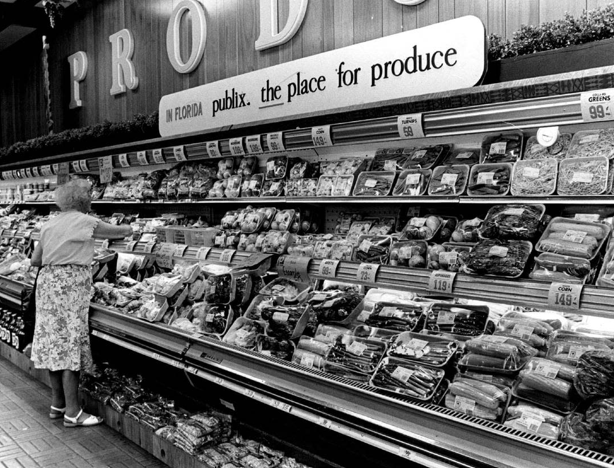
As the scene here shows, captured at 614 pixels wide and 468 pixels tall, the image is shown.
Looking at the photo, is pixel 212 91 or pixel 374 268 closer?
pixel 374 268

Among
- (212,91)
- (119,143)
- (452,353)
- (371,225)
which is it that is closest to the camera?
(452,353)

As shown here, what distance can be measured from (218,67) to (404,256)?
2947 millimetres

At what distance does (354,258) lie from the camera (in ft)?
10.6

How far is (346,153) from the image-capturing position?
3.88 metres

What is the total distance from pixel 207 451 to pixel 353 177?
70.3 inches

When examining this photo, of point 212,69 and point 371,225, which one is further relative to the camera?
point 212,69

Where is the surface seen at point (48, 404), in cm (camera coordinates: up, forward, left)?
(-133, 438, 201)

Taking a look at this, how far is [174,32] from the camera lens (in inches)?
216

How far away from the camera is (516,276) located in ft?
7.92

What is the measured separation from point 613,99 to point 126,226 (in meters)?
3.18

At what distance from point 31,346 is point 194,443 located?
8.43ft

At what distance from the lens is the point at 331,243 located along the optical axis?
339cm

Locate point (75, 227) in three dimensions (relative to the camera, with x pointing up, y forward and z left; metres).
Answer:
(0.05, 3.94, 1.62)

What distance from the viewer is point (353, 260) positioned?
322 cm

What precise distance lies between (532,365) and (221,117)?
10.1ft

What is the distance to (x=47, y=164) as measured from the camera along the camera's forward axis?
7290 millimetres

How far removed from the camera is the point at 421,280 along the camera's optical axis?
8.74 ft

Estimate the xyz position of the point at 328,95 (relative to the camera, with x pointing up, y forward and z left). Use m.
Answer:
(0.88, 3.62, -0.14)

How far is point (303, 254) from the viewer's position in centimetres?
348

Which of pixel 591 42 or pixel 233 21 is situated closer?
pixel 591 42

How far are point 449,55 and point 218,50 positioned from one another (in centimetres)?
267

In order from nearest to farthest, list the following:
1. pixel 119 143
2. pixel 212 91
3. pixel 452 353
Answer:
1. pixel 452 353
2. pixel 212 91
3. pixel 119 143
